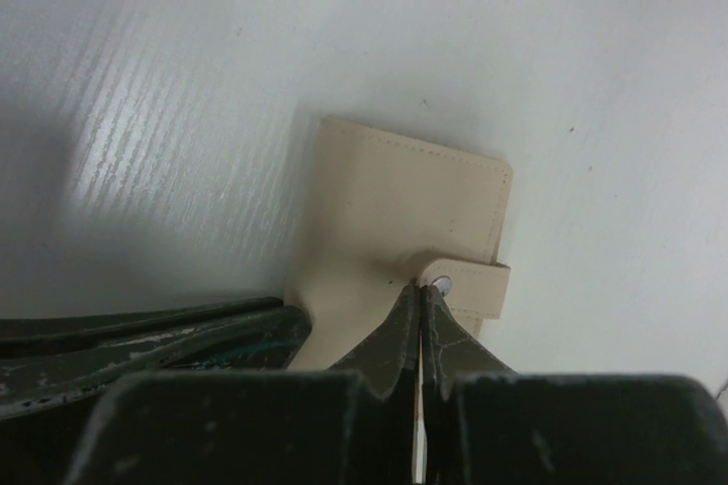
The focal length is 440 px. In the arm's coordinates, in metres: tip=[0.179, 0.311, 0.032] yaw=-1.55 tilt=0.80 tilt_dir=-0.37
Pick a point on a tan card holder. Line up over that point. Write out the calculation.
Tan card holder: at (406, 196)
Where the gripper would land: (397, 277)
Offset right in the image: about -0.002 m
Offset up in the image: about 0.032 m
Image right, in the arm's axes = (cos(yaw), sin(yaw)) = (cos(-1.55), sin(-1.55)) = (0.021, -1.000)
Image up, in the arm's axes = (-sin(yaw), cos(yaw)) = (1.000, 0.021)
Move = offset right * image right + offset up * image up = -0.002 * (0.021, -1.000) + 0.032 * (1.000, 0.021) = (0.032, 0.003) m
Target = tip + move = (0.179, 0.311) + (0.032, 0.003) = (0.211, 0.314) m
Distance to move = sqrt(0.032^2 + 0.003^2) = 0.032 m
Already lined up (within 0.02 m)? 0.032 >= 0.02, so no
